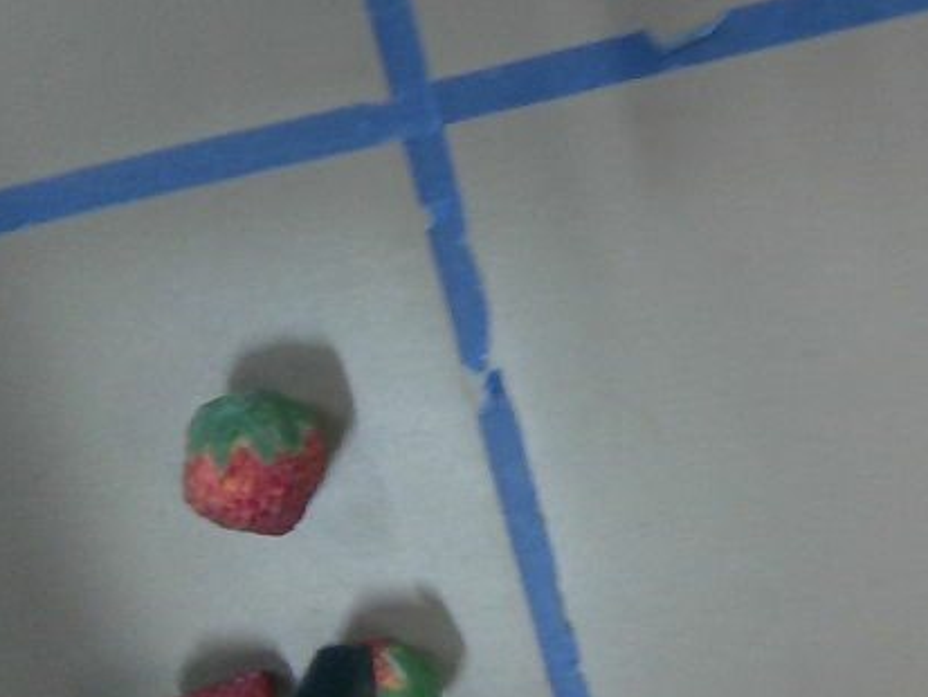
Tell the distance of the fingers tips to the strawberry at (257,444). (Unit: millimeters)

It measures 116 millimeters.

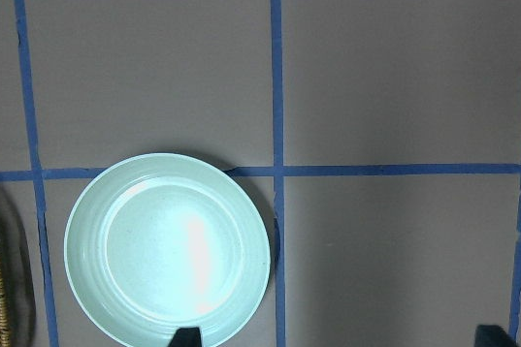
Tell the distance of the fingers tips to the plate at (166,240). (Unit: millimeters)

It measures 325 millimeters.

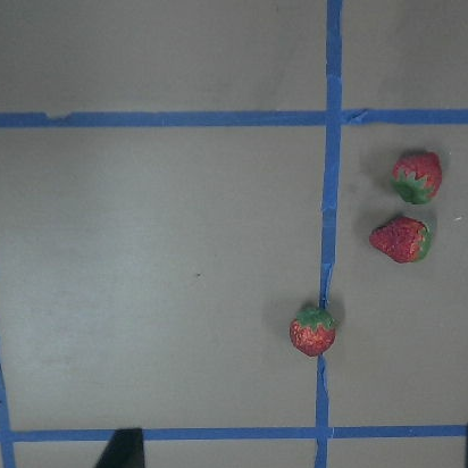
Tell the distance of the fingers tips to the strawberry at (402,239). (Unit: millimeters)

It measures 210 millimeters.

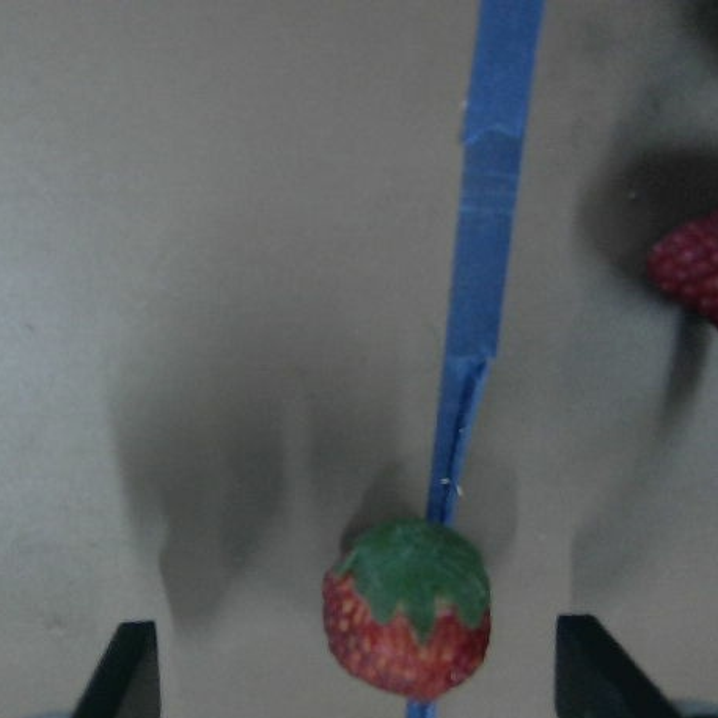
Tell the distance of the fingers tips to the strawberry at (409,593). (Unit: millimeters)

It measures 40 millimeters.

